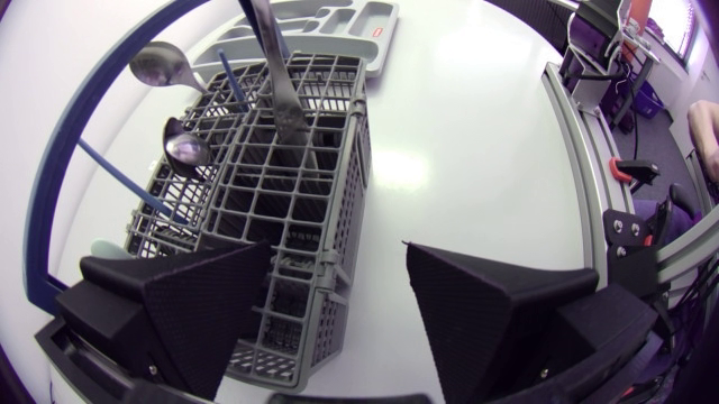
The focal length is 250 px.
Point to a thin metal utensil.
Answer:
[270,56]

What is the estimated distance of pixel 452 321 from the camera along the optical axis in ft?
0.202

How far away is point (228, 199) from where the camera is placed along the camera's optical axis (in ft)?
0.455

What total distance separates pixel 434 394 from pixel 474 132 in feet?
0.937

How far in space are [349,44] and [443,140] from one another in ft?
0.719

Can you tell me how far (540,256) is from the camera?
7.70 inches

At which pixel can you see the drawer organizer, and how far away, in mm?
(331, 23), 414 mm

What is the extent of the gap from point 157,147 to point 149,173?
0.056m

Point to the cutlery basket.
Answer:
[303, 213]

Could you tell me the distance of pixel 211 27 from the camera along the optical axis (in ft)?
2.129

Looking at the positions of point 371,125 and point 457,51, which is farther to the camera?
point 457,51

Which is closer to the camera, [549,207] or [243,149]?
[243,149]

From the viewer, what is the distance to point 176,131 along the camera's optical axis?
12.3cm

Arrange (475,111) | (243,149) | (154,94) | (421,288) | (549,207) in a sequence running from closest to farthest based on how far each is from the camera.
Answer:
1. (421,288)
2. (243,149)
3. (549,207)
4. (475,111)
5. (154,94)

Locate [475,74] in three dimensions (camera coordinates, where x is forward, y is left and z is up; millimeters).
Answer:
(339, -199, 171)

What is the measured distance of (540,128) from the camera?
0.273m

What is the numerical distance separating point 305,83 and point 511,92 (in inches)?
12.44

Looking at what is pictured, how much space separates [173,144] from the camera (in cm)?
11.8

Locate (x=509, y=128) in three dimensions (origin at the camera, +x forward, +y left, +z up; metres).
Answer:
(0.279, -0.209, 0.071)

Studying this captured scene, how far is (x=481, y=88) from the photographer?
0.322 metres
